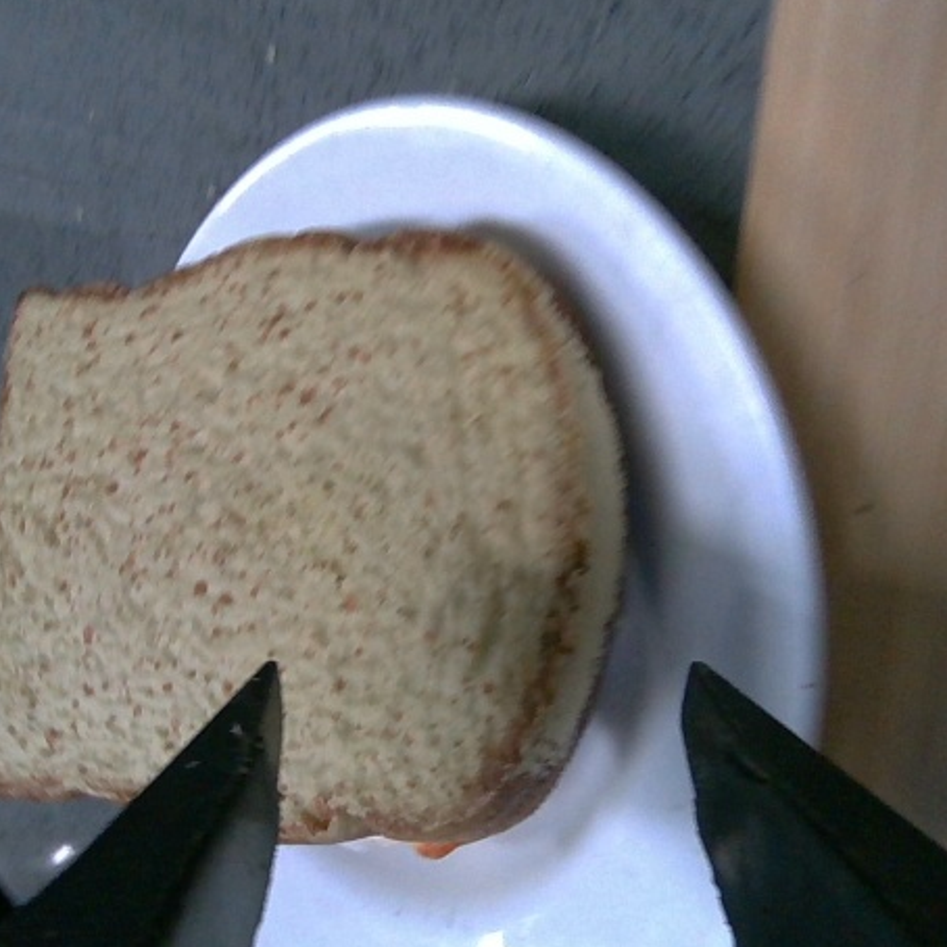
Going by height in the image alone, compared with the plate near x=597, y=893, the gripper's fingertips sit higher.
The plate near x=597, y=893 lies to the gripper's right.
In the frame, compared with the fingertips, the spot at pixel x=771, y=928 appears lower.
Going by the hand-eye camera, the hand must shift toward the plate down.
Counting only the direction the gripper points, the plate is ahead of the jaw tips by 0.6 centimeters.
